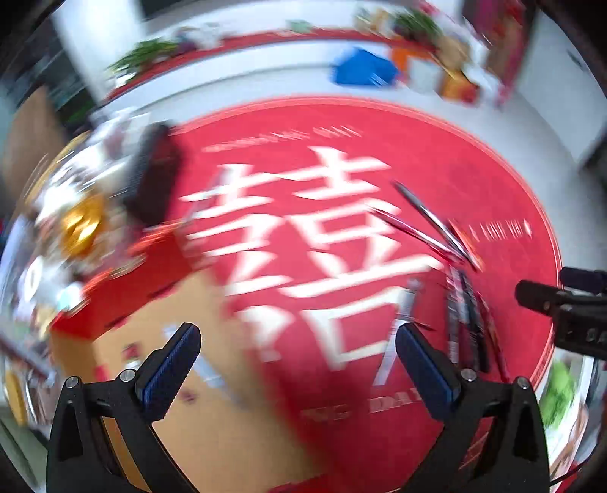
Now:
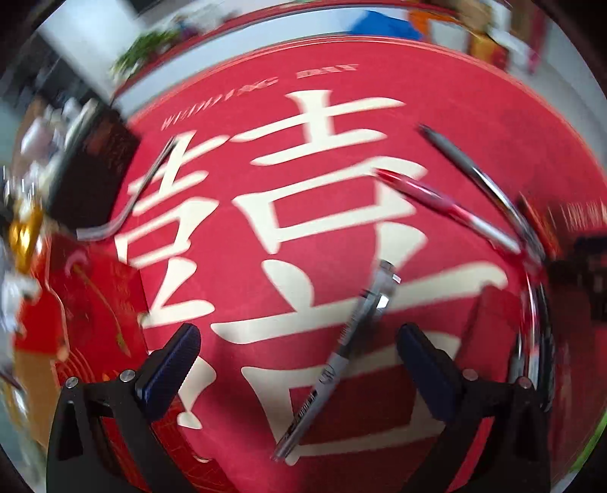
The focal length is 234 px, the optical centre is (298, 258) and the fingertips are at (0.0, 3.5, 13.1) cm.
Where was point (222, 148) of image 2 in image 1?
[272, 182]
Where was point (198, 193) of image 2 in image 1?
[260, 210]
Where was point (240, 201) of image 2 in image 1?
[292, 218]
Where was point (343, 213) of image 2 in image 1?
[356, 230]
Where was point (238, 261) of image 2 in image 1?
[297, 252]
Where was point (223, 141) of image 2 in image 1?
[272, 177]
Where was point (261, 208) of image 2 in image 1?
[308, 223]
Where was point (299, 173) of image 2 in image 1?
[329, 206]
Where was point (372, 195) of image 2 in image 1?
[370, 221]
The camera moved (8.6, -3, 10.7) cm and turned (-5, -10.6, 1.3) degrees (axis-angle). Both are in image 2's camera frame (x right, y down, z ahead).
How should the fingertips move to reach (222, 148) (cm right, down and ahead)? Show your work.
Same point in image 1: (272, 182)
Lens distortion: too large to triangulate
Depth by eye ~ 18.2 cm
Right of the camera ~ -6.7 cm
Down from the camera ~ -9.7 cm
Offset = (right, down, depth) - fingertips = (-6.7, -9.7, 18.2) - (0.0, 3.5, 13.1) = (-6.7, -13.2, 5.1) cm
Is that point where the fingertips would close? no
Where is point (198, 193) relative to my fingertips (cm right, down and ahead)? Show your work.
Same point in image 1: (260, 210)
Lens distortion: too large to triangulate
Depth by eye ~ 17.1 cm
Right of the camera ~ -8.1 cm
Down from the camera ~ -5.3 cm
Offset = (right, down, depth) - fingertips = (-8.1, -5.3, 17.1) - (0.0, 3.5, 13.1) = (-8.1, -8.8, 4.0) cm
Is that point where the fingertips would close? no
